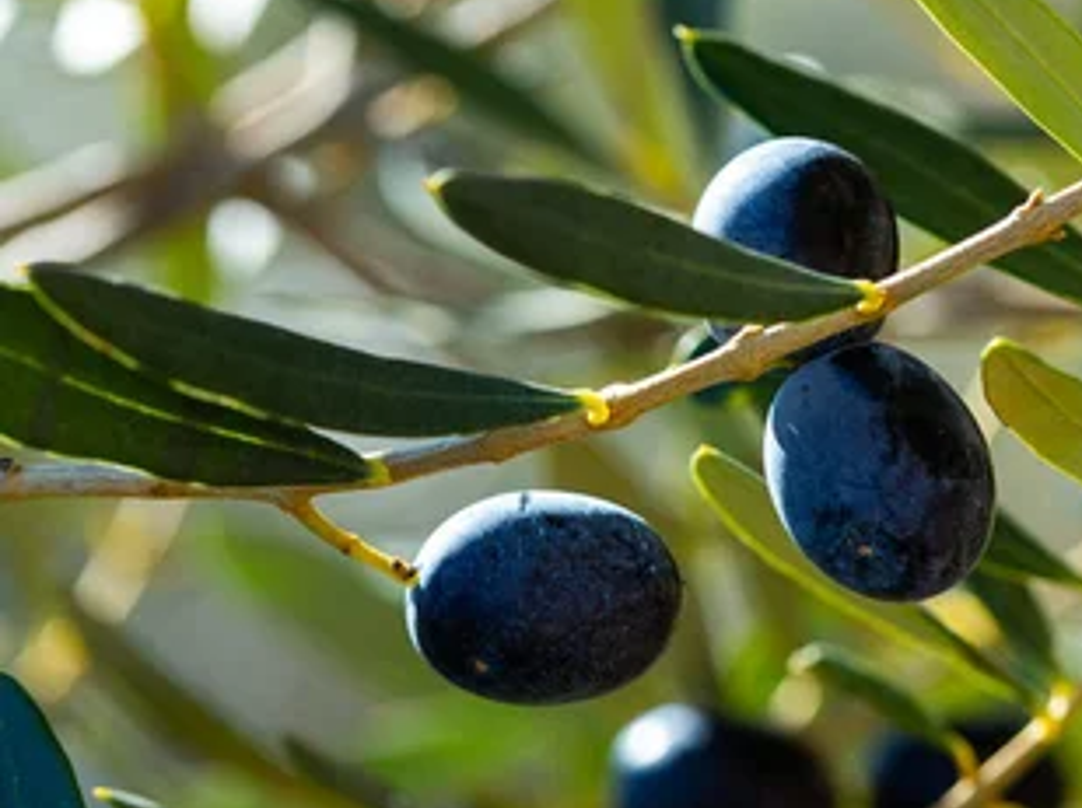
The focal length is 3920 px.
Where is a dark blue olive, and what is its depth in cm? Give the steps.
Pixel: (544, 599)
Edge pixels: (407, 606), (681, 589)
Apparent span = sqrt((681 - 407)^2 + (606 - 589)^2) = 275 px
Actual span: about 2.2 cm
Distance from the camera = focal length * actual span / apparent span = 3920 * 2.2 / 275 = 31.4 cm
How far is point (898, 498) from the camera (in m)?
0.310
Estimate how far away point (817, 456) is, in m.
0.312
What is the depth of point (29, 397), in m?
0.305
